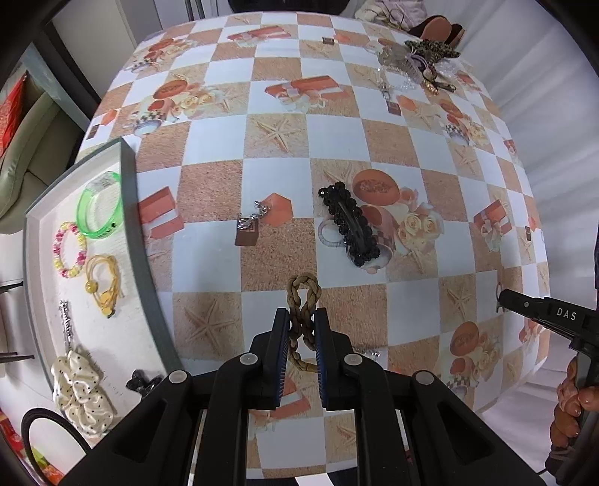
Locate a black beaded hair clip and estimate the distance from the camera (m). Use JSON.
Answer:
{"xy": [350, 224], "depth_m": 0.207}

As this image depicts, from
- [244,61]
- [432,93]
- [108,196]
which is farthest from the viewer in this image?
[432,93]

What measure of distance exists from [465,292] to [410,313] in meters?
0.086

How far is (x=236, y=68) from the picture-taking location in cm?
23.4

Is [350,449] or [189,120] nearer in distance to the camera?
[350,449]

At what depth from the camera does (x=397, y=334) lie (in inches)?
8.12

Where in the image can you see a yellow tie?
(102,283)

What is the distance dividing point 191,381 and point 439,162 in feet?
1.077

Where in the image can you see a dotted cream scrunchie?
[80, 389]

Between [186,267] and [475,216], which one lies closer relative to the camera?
[186,267]

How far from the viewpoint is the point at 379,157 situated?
0.233 metres

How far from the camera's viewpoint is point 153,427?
45 millimetres

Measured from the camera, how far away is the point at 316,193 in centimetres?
21.8

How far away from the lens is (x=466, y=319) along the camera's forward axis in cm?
21.8

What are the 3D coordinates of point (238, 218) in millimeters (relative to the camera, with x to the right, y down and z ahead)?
(-58, -34, 205)

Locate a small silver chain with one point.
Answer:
[254, 215]

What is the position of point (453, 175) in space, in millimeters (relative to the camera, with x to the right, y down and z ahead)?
(201, -107, 246)

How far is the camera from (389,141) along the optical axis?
0.239m

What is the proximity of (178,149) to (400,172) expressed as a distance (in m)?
0.250

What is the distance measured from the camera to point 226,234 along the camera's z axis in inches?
7.97

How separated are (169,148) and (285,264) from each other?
18.6cm

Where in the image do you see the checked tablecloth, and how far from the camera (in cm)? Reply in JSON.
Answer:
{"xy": [277, 183], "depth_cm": 21.5}

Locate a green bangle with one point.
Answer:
(99, 209)
